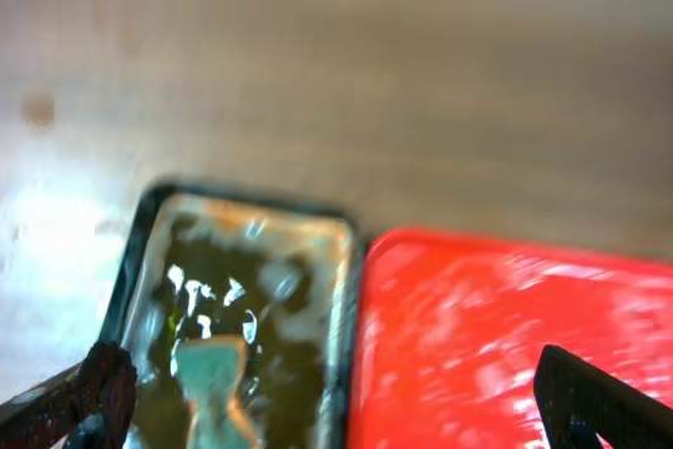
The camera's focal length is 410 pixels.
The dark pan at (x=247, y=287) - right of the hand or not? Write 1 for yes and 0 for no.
0
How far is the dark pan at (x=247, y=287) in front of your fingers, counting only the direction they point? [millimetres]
Estimated 218 millimetres.
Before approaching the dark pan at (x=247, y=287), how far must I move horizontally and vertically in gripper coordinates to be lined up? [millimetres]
You'd move 75 millimetres to the left and 129 millimetres down.
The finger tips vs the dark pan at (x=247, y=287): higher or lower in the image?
The finger tips are lower in the image.
